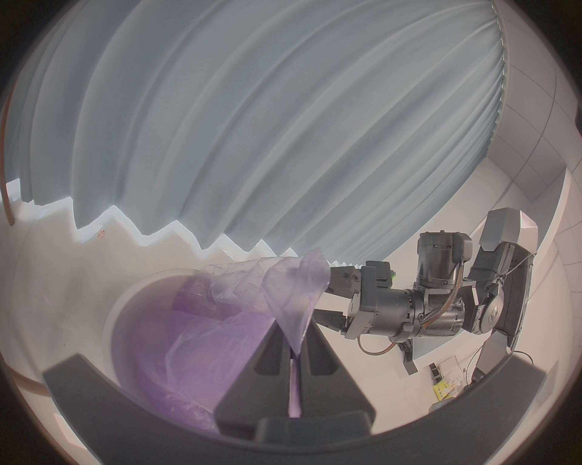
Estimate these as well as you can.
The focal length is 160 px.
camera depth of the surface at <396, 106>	0.424 metres
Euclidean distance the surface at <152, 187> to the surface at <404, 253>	2.512 metres
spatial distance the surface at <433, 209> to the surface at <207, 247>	2.264 metres
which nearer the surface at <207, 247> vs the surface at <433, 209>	The surface at <207, 247>
